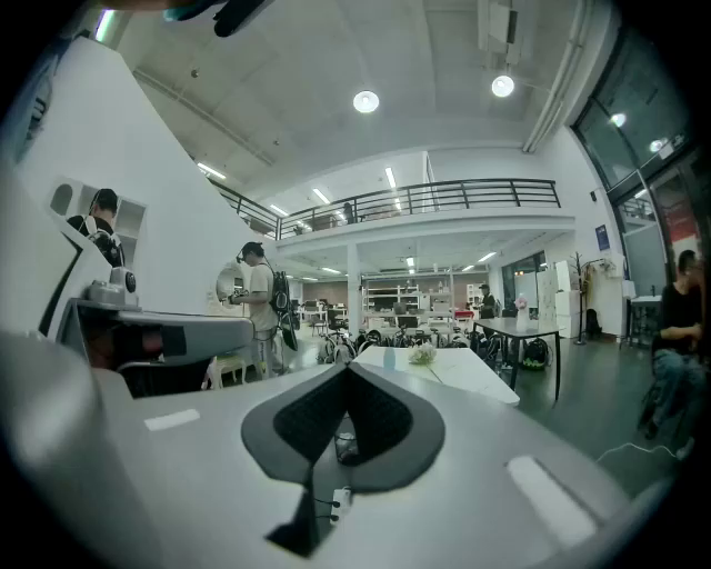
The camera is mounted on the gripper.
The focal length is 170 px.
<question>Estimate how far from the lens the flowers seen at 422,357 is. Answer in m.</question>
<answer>~0.76 meters</answer>
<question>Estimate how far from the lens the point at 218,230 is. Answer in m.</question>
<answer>~1.80 meters</answer>
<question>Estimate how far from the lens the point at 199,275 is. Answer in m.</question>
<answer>~1.53 meters</answer>
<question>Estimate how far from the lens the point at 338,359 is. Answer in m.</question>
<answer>~2.28 meters</answer>
